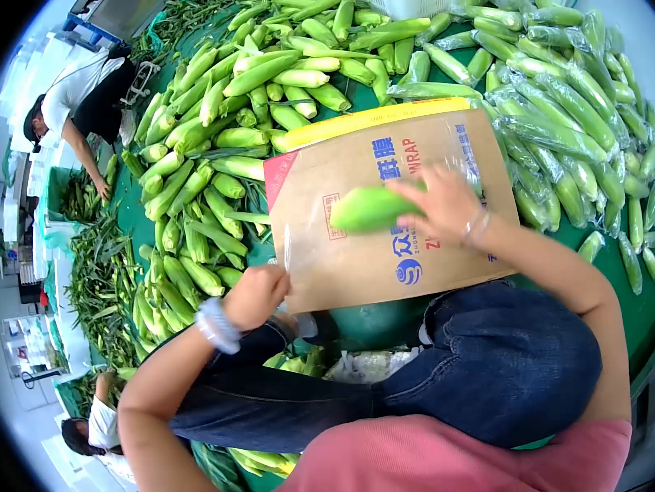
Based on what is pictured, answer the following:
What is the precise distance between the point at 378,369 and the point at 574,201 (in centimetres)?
60.6

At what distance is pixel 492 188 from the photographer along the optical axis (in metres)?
0.334

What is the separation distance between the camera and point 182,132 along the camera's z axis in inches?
21.92

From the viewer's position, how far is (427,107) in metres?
0.441

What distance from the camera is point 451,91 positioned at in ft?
1.529

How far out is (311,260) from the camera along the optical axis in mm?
416

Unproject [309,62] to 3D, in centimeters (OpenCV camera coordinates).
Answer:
(-5.8, -49.8, 55.5)

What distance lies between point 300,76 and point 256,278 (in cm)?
55.6

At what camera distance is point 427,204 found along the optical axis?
0.304 meters

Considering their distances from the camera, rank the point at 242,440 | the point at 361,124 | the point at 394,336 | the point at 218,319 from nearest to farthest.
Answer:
1. the point at 218,319
2. the point at 242,440
3. the point at 361,124
4. the point at 394,336

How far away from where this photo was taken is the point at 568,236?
0.427 metres

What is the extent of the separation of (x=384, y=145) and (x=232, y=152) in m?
0.482

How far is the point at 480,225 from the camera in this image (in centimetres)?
26.5

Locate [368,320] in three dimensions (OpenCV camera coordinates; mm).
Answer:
(101, 187, 602)

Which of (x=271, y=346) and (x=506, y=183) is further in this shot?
(x=271, y=346)

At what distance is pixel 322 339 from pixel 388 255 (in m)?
0.334

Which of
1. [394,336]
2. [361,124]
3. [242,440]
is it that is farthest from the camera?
[394,336]

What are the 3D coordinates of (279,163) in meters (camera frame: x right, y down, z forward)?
(-0.090, -0.152, 0.447)

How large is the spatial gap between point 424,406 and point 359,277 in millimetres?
225

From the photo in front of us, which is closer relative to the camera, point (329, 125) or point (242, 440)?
point (242, 440)

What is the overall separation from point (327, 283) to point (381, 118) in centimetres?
34.2

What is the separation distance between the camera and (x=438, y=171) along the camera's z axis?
0.316 m
